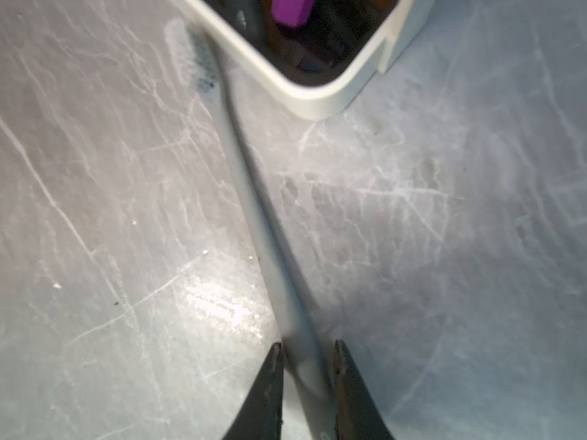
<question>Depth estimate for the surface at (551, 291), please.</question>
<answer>8.3 centimetres</answer>
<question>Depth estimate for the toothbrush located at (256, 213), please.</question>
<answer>9.7 centimetres</answer>
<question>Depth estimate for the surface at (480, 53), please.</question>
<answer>8.1 centimetres</answer>
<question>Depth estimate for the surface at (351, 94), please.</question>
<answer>8.3 centimetres</answer>
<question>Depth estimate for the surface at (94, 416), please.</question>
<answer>11.8 centimetres</answer>
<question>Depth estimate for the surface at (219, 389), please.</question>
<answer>10.7 centimetres</answer>
